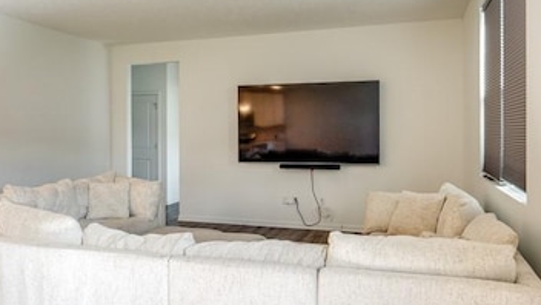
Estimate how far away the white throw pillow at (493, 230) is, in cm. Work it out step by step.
Endpoints: (461, 233), (518, 242)
Actual size: about 28.2 cm
Size in pixels = sqrt((518 - 461)^2 + (242 - 233)^2) = 58 px
Focal length: about 450 px
Distance from the camera = focal length * actual size / size in pixels = 450 * 28.2 / 58 = 218.8 cm
